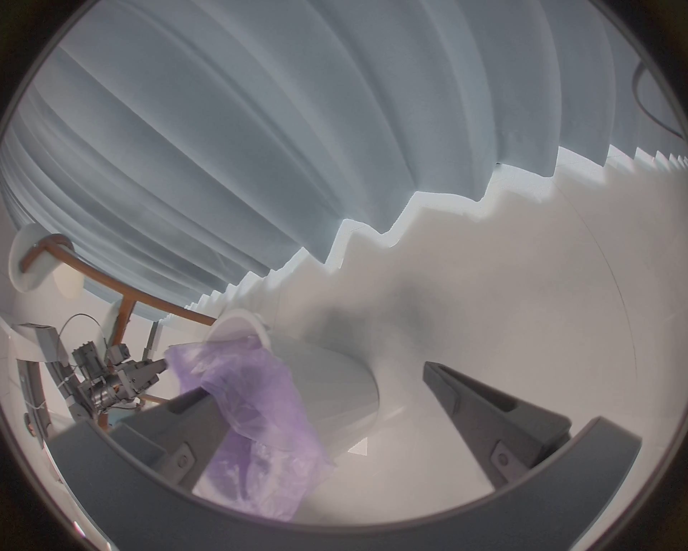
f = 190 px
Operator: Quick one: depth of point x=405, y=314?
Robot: Roughly 32.6cm.
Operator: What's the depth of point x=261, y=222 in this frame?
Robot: Roughly 45.5cm.
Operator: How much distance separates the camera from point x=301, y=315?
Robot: Roughly 47.3cm.
